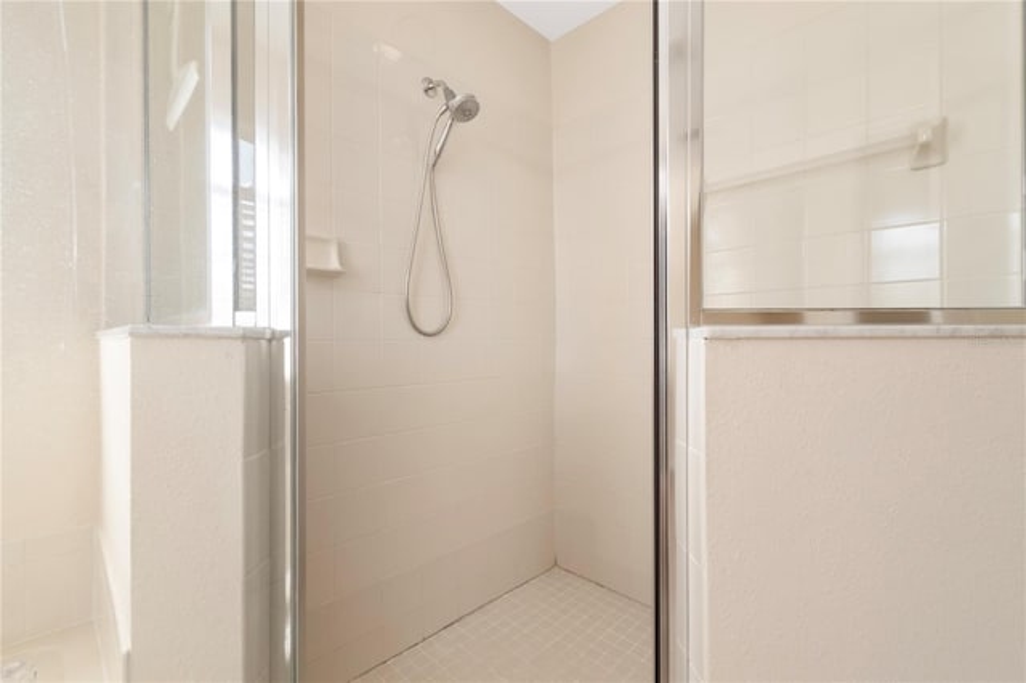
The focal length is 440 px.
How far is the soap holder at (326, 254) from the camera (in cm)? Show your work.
Endpoints: (304, 254), (340, 254)
Physical span: about 9.0 cm
Span in the image = 340 - 304 = 36 px
Distance from the camera = focal length * physical span / span in the image = 440 * 9.0 / 36 = 110.0 cm
